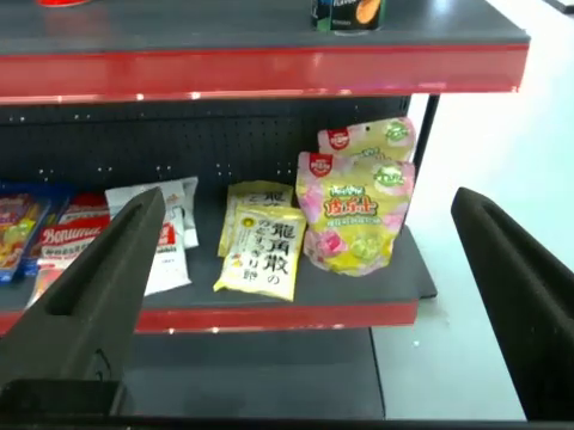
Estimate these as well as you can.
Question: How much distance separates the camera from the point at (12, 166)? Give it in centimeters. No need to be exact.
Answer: Estimated at 78 cm.

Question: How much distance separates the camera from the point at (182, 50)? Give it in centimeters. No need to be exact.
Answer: Estimated at 33 cm.

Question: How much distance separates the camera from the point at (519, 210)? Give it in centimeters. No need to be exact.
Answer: Estimated at 150 cm.

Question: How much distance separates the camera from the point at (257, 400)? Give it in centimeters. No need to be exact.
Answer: Estimated at 92 cm.

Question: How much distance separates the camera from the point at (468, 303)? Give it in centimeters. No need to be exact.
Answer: Estimated at 120 cm.

